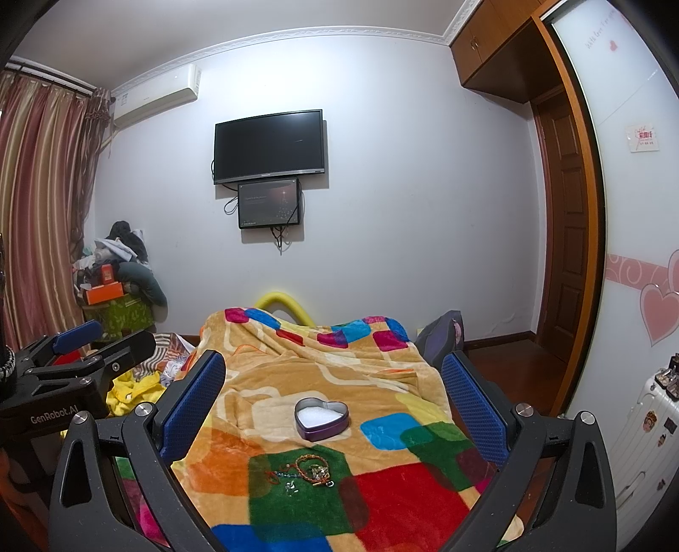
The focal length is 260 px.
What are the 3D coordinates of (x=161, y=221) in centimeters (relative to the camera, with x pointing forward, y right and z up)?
(159.3, -124.3, 43.6)

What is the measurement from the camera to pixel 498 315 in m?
1.733

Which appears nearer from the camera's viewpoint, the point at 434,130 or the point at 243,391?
the point at 243,391

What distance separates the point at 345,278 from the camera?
167.3 cm

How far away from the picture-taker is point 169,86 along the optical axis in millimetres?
1253

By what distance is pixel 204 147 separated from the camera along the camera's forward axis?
1.496 meters

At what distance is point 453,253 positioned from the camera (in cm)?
163.4

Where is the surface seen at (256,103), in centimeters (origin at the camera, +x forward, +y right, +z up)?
(143.9, -50.5, 120.6)

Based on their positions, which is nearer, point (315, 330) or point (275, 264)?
point (315, 330)

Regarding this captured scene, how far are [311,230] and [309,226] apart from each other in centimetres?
2.9

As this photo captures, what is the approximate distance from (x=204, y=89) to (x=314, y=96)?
0.857 m

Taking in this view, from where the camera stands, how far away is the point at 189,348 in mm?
1067

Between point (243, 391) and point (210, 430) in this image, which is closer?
point (210, 430)

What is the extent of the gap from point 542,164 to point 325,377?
2186 millimetres

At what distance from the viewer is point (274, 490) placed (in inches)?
10.52

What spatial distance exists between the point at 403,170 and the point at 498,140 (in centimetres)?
86.3

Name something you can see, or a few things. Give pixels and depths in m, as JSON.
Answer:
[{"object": "television", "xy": [268, 147], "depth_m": 1.438}]

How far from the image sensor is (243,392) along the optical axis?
20.71 inches
